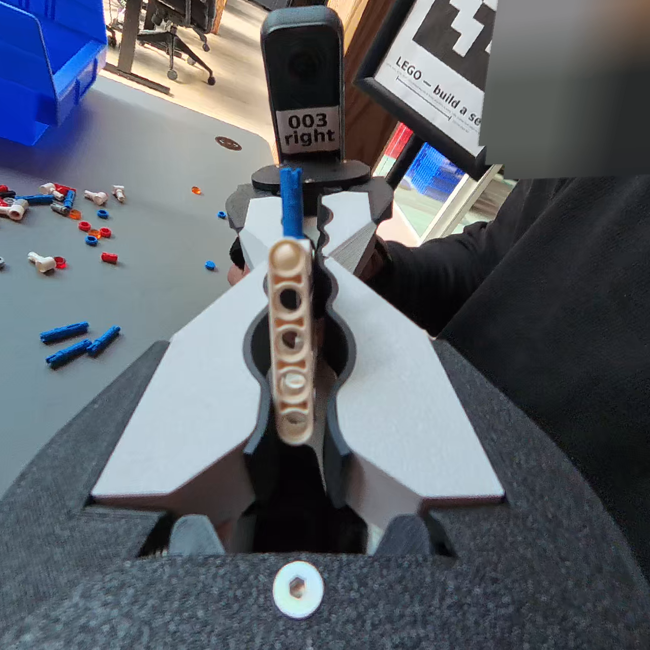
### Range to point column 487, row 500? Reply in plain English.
Roughly 6.7 centimeters from the viewpoint.

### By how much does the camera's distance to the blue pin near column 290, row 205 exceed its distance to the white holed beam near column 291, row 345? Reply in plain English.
Around 2.3 centimeters, I think.

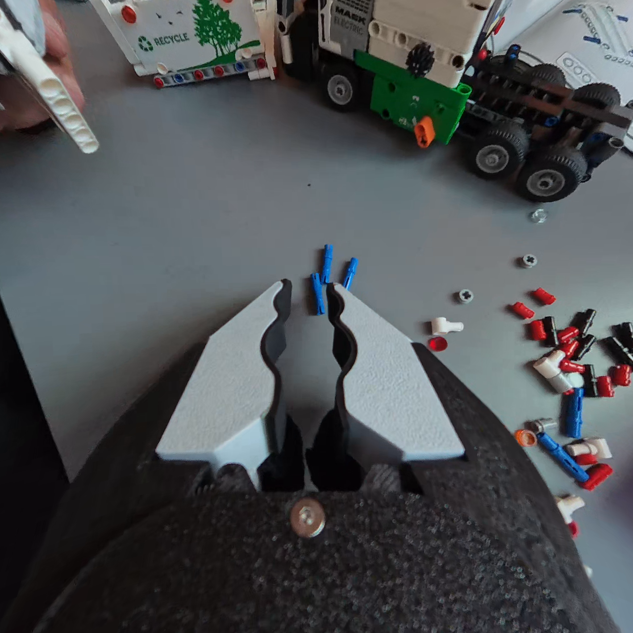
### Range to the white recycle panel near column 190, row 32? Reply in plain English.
Roughly 19.1 centimeters from the viewpoint.

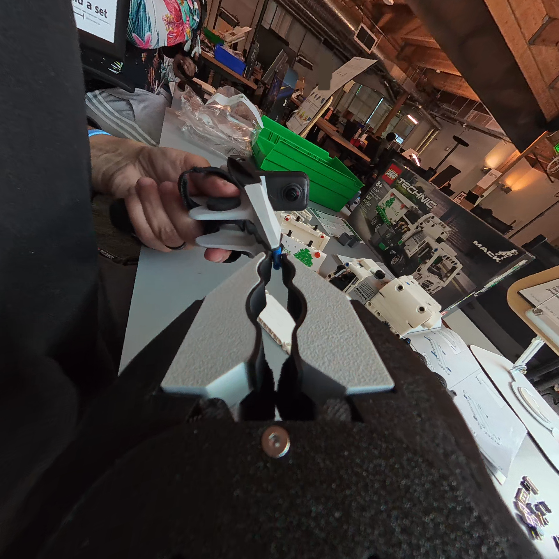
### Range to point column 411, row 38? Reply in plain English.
Roughly 497.5 centimeters from the viewpoint.

